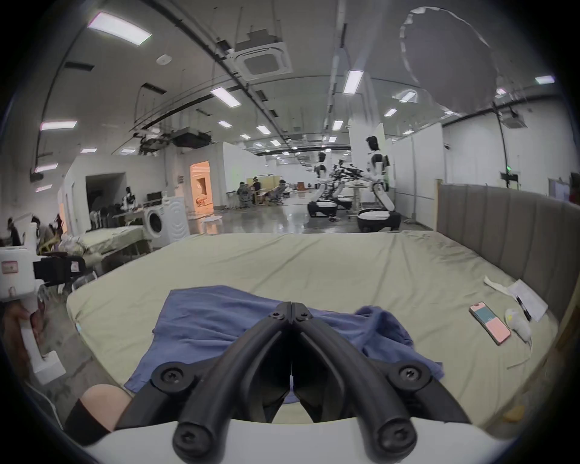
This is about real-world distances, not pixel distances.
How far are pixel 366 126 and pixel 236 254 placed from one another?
6525 millimetres

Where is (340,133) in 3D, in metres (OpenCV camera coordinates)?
(2.582, -4.969, 7.542)

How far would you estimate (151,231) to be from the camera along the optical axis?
2.350 meters

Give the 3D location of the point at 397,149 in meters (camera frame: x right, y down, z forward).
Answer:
(2.560, -1.971, 3.258)

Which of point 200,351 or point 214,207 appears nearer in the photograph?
point 200,351

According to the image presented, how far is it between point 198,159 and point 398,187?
8013 millimetres

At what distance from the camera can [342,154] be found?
7.844 m

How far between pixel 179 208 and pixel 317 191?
9.888 feet

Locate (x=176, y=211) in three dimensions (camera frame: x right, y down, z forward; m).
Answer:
(-1.934, -0.362, 2.527)

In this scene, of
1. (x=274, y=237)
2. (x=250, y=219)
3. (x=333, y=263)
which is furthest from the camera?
(x=250, y=219)

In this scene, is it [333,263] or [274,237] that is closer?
[333,263]

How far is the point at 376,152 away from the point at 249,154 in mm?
7321

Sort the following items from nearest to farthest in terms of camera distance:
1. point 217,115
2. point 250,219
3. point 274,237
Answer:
point 274,237, point 250,219, point 217,115

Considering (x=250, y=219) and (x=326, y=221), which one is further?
(x=250, y=219)

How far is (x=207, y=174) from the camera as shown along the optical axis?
7.280 meters

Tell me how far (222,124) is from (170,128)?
2943 millimetres

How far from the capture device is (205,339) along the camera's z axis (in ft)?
0.991

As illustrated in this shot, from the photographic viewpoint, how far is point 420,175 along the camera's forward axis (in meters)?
2.532

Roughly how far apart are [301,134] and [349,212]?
5.873 metres

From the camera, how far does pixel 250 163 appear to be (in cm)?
818.4

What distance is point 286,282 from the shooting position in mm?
561

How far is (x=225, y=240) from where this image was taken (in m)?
1.099

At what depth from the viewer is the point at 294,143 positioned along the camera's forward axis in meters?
8.313
